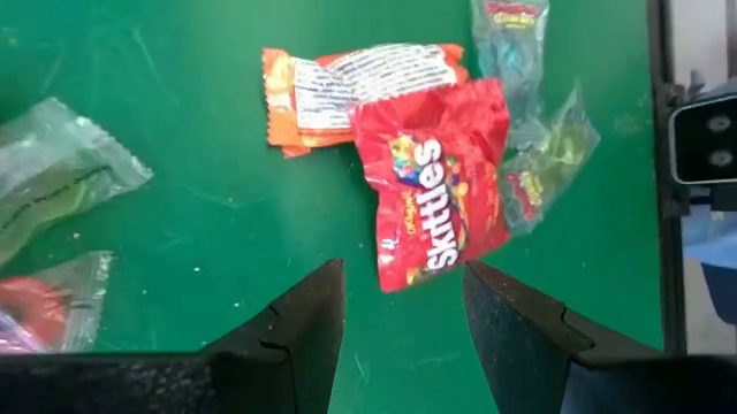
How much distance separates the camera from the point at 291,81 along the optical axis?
0.434 ft

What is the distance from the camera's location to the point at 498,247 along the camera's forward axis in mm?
177

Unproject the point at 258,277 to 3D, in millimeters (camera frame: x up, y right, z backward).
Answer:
(-26, -43, -143)

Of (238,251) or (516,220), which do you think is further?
(516,220)

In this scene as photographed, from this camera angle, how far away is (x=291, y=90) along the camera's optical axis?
5.23 inches

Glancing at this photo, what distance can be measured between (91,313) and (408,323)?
0.118 m

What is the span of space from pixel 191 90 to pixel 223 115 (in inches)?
0.55

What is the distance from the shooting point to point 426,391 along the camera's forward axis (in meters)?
0.166

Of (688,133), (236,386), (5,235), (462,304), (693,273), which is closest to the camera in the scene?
(236,386)

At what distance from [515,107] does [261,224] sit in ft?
0.412

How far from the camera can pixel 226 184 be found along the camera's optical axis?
0.140 meters

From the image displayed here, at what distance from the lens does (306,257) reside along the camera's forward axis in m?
0.149

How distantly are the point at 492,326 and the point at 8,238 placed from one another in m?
0.139

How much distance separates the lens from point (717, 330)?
23.5 cm

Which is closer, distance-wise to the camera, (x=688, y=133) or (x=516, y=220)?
(x=516, y=220)

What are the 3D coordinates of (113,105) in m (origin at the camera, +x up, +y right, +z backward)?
(0.036, -0.089, -0.128)

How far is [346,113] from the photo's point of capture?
13.6cm
